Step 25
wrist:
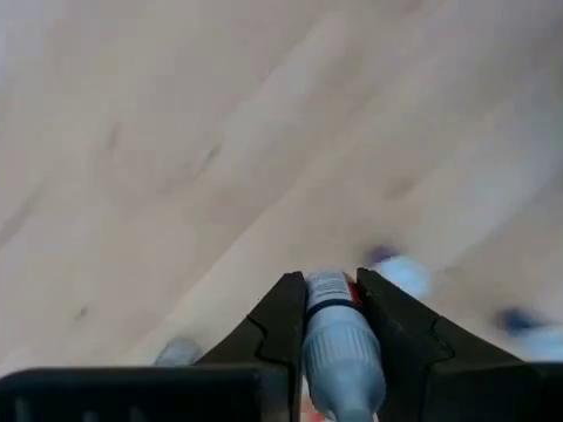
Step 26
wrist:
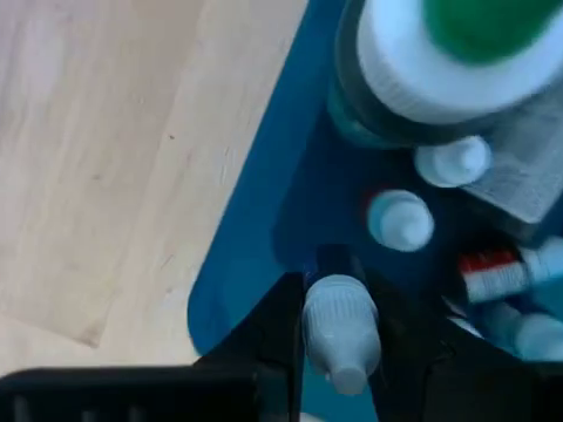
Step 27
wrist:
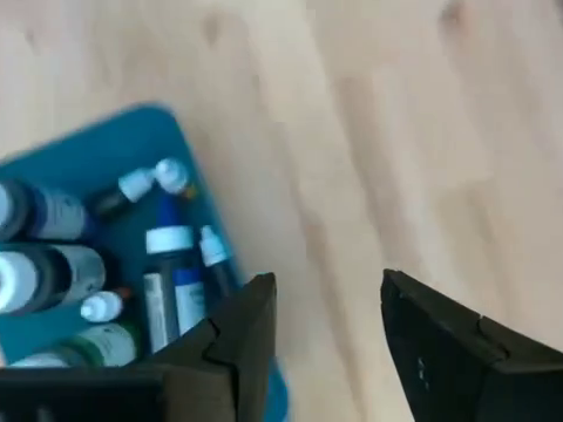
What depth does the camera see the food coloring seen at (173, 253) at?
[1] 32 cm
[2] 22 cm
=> 2
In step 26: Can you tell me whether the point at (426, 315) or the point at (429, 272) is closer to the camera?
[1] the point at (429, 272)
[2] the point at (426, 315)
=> 2
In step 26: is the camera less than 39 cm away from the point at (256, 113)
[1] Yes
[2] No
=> 1
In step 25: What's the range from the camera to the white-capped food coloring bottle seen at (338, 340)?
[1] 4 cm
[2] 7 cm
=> 2
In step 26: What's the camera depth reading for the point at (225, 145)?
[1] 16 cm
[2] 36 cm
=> 1
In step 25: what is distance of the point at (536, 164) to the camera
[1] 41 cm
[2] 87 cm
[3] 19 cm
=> 3
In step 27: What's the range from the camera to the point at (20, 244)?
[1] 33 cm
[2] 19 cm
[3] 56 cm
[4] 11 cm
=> 2
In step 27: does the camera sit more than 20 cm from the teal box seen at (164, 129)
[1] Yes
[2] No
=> 1
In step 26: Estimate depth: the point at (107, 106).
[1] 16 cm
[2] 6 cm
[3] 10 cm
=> 1
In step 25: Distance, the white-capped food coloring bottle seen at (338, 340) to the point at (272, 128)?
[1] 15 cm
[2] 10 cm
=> 1
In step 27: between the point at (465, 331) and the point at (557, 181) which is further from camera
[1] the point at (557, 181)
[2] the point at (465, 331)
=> 1
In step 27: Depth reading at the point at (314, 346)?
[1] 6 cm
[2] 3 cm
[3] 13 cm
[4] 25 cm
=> 4
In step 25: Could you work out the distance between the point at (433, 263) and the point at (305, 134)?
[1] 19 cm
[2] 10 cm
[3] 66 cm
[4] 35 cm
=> 2
